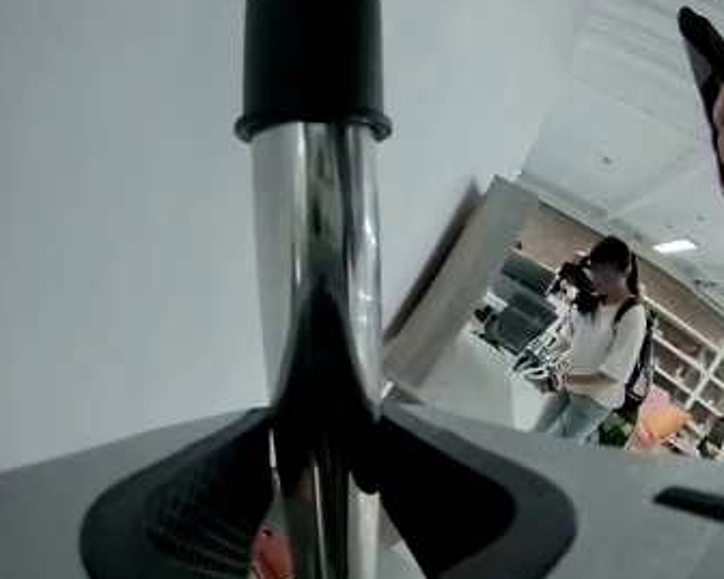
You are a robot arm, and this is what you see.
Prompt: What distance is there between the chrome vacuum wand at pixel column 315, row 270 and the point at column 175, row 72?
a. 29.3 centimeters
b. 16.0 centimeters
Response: b

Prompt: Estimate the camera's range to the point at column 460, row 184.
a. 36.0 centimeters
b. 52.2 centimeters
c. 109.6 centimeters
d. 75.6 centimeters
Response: d

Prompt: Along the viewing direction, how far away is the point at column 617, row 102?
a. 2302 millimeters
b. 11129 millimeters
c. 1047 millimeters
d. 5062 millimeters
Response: a

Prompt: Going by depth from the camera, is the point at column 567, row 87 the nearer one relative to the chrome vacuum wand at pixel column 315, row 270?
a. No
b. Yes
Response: a

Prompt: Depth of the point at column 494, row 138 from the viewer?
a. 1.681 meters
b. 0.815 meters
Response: b

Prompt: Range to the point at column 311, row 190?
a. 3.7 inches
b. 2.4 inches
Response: a

